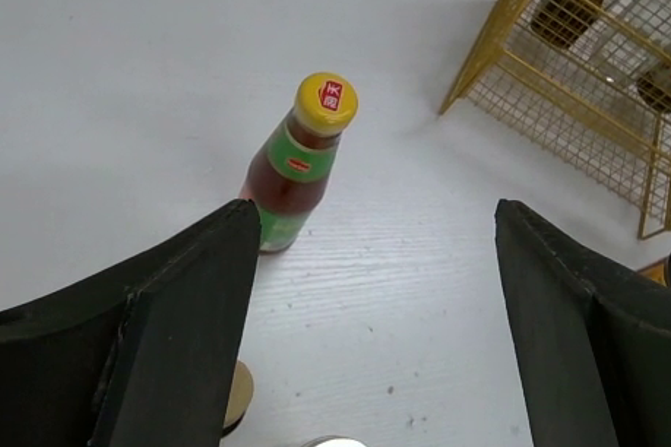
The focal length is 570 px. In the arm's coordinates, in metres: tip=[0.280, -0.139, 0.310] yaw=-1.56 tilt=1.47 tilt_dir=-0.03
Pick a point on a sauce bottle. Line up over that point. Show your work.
Sauce bottle: at (288, 173)
Going straight down, the gripper lands at: (228, 397)
Error right in the picture ≈ 0.003 m
Error up in the picture ≈ 0.105 m
Picture right, in the arm's axes = (cos(yaw), sin(yaw)) = (cos(-1.56), sin(-1.56)) = (0.011, -1.000)
Picture up, in the arm's axes = (-sin(yaw), cos(yaw)) = (1.000, 0.011)
Move = error right × picture right + error up × picture up = 0.003 × (0.011, -1.000) + 0.105 × (1.000, 0.011) = (0.105, -0.002) m
Target = tip + move = (0.280, -0.139) + (0.105, -0.002) = (0.385, -0.141) m
Length of the move = √(0.105² + (-0.002)²) = 0.105 m
Already lined up (within 0.02 m)? 0.105 ≥ 0.02, so no
